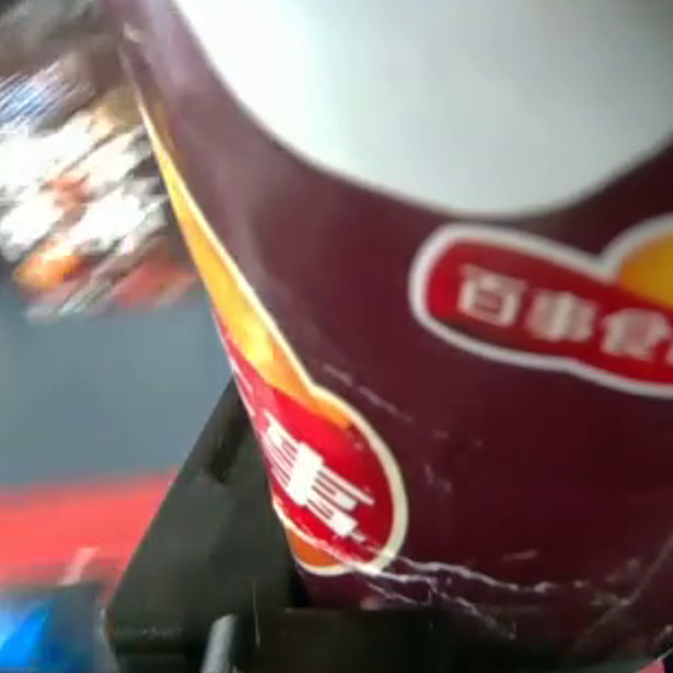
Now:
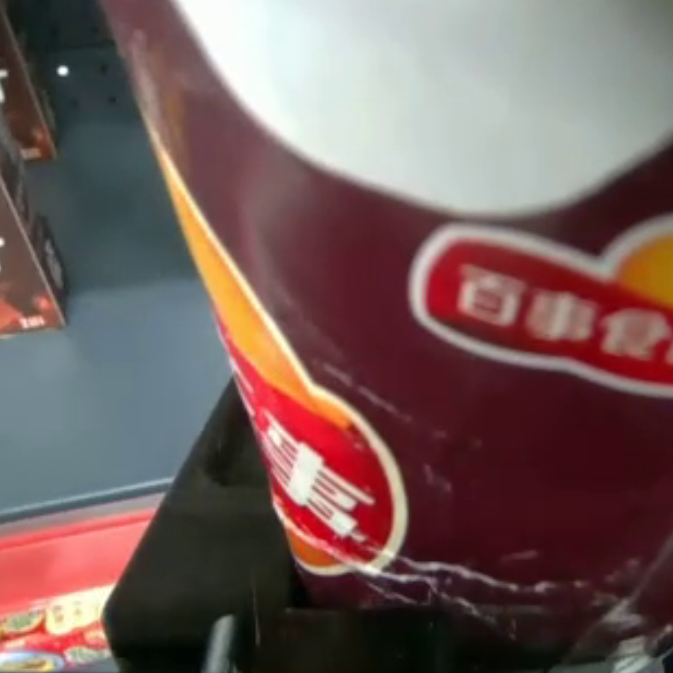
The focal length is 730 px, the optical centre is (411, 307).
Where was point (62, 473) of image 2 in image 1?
[185, 442]
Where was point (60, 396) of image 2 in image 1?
[187, 371]
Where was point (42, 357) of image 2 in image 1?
[173, 334]
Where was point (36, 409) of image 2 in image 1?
[165, 382]
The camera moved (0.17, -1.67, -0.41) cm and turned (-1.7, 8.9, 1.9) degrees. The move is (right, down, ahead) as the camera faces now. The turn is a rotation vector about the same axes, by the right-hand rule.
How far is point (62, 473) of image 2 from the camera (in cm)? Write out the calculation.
Match in image 1: (185, 442)
Lens distortion: small
Without the rotation = (185, 442) rotated by (1.7, -8.9, -1.9) degrees = (60, 437)
Disparity in y = 437 - 473 = -36 px
Pixels from centre = 437 - 307 = 130 px
Depth = (focal length * move down - pixels from centre * move ahead) / disparity = (730 * (-1.67) - 130 * (-0.41)) / (-36) = (-1219.1 - (-53.3)) / (-36) = -1165.8 / (-36) = 32.4 cm
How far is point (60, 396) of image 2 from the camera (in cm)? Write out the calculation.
Match in image 1: (187, 371)
Lens distortion: small
Without the rotation = (187, 371) rotated by (1.7, -8.9, -1.9) degrees = (58, 362)
Disparity in y = 362 - 396 = -34 px
Pixels from centre = 362 - 307 = 55 px
Depth = (focal length * move down - pixels from centre * move ahead) / disparity = (730 * (-1.67) - 55 * (-0.41)) / (-34) = (-1219.1 - (-22.55)) / (-34) = -1196.55 / (-34) = 35.2 cm
